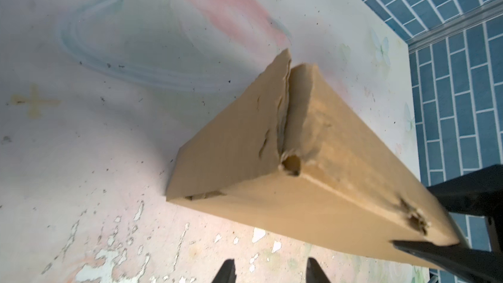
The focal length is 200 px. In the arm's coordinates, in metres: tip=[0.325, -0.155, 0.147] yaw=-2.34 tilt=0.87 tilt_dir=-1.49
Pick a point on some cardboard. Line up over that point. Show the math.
Cardboard: at (286, 167)
Spot straight below the gripper: (180, 223)
Error right in the image: about -0.015 m (measured in the arm's xy plane; from this camera angle, the point appears right of the landing spot)
Error up in the image: about 0.041 m
Image right, in the arm's axes = (cos(yaw), sin(yaw)) = (cos(-2.34), sin(-2.34)) = (-0.696, -0.718)
Image up, in the arm's axes = (-sin(yaw), cos(yaw)) = (0.718, -0.696)
Move = error right * image right + error up * image up = -0.015 * (-0.696, -0.718) + 0.041 * (0.718, -0.696) = (0.040, -0.018) m
Target = tip + move = (0.325, -0.155) + (0.040, -0.018) = (0.365, -0.173) m
Distance to move = sqrt(0.040^2 + (-0.018)^2) = 0.044 m
Lined up before moving (within 0.02 m)? 0.044 >= 0.02, so no
